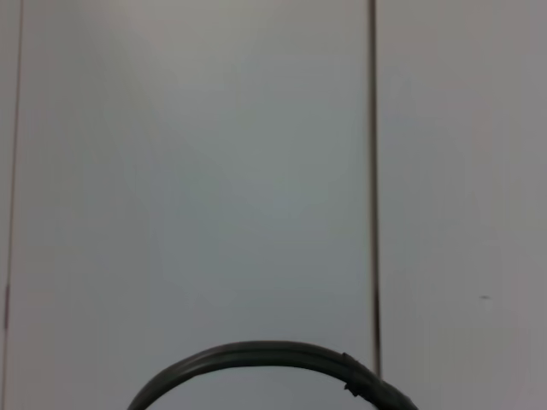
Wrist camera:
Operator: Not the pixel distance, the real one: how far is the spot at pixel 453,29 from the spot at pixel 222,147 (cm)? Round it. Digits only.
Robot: 21
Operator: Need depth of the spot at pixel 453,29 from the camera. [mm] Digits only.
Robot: 398
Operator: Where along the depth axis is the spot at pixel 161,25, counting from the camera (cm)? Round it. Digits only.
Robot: 49
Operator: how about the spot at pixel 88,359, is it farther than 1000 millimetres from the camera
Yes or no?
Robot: no
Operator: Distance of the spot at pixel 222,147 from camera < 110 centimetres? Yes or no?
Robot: yes
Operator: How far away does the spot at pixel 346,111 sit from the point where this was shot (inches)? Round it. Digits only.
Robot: 17
